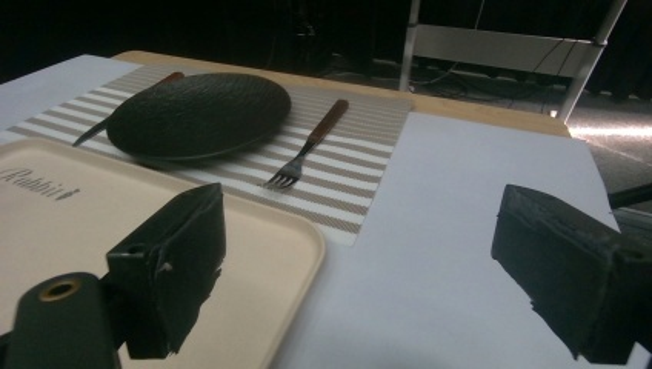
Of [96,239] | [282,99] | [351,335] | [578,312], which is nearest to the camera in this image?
[578,312]

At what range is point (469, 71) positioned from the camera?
6.629 feet

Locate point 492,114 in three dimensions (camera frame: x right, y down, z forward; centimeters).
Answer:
(23.5, -9.8, 46.7)

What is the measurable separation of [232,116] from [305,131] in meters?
0.093

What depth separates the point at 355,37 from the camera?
70.76 inches

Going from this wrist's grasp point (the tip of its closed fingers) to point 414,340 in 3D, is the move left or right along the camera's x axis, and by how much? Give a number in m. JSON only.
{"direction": "right", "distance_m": 0.046}

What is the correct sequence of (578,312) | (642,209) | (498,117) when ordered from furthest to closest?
(642,209), (498,117), (578,312)

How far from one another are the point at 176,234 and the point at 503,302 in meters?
0.230

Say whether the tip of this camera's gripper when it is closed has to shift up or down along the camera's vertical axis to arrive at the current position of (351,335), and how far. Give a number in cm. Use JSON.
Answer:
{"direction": "down", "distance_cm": 8.9}

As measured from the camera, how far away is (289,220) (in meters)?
0.274

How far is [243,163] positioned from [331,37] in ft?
6.368

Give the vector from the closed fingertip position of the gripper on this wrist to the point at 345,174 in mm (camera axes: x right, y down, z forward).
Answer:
(11, -16, 222)

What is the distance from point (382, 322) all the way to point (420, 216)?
106 millimetres

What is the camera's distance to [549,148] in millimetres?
367

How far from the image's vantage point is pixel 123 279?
0.061 metres

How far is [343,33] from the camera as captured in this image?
1.921 m

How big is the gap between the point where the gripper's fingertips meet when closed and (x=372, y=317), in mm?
136

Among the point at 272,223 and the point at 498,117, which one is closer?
the point at 272,223

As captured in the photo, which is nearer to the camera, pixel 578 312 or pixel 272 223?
pixel 578 312

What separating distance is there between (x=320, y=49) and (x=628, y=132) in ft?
5.349

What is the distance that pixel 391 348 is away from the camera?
0.204 metres

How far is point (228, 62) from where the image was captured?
161.4 centimetres

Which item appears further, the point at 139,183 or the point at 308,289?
the point at 139,183

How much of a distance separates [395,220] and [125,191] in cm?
25.0

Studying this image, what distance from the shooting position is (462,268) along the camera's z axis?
0.247m

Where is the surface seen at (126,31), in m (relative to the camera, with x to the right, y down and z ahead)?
(-0.744, -0.572, 1.242)

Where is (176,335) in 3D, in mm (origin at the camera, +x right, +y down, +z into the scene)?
(-31, 31, 68)
